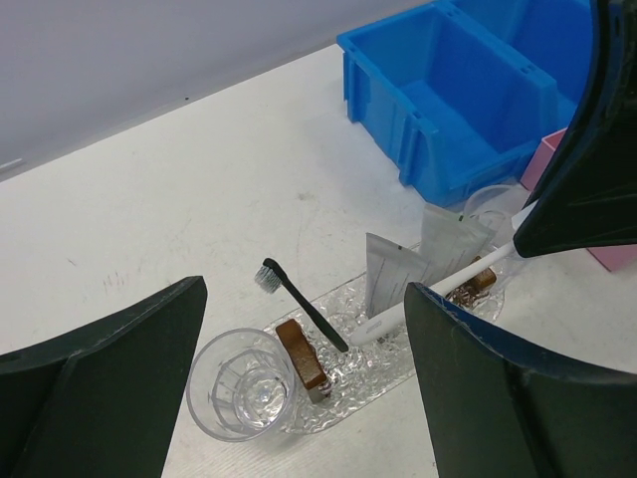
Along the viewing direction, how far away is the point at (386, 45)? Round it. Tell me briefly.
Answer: The point at (386, 45) sits 52 centimeters from the camera.
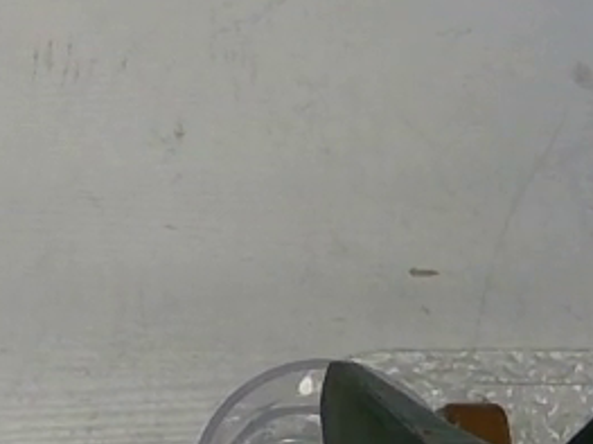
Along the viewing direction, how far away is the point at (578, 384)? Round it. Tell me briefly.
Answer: The point at (578, 384) sits 39 centimeters from the camera.
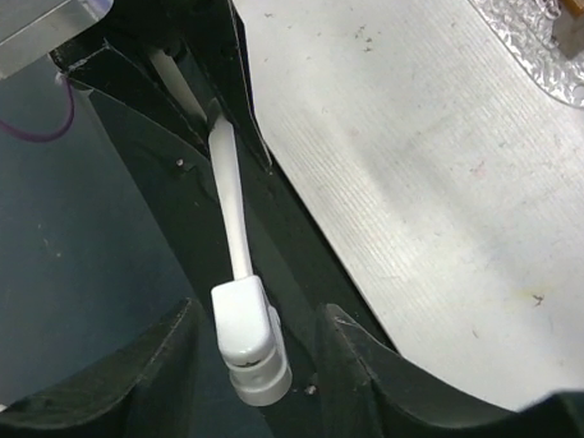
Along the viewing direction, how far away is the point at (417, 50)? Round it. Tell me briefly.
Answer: The point at (417, 50) sits 40 centimeters from the camera.
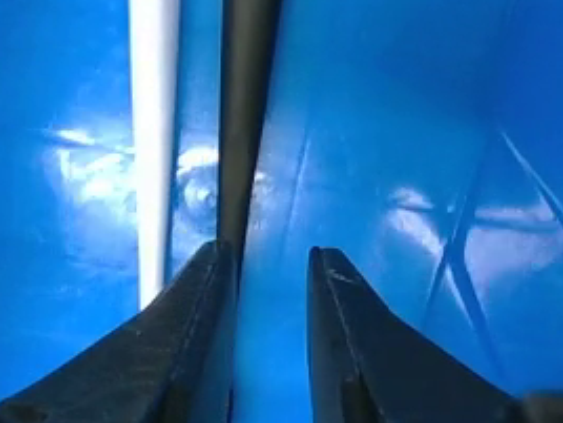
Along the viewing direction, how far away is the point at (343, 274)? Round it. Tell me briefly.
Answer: The point at (343, 274) sits 12 centimeters from the camera.
